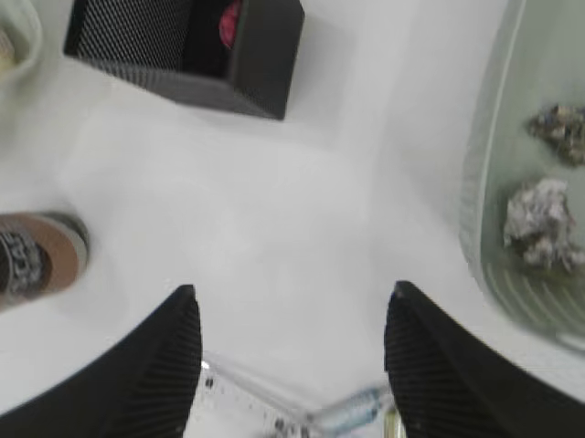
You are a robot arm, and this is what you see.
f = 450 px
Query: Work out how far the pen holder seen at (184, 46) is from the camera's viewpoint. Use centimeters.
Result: Estimated at 28.1 cm.
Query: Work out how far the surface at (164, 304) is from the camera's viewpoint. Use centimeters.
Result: Estimated at 10.3 cm.
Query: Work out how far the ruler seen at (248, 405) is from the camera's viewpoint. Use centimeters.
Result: Estimated at 28.2 cm.
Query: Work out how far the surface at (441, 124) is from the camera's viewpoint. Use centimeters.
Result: Estimated at 26.1 cm.
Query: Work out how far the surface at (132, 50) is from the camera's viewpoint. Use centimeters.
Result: Estimated at 22.4 cm.
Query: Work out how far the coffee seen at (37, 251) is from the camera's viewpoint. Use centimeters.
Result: Estimated at 25.2 cm.
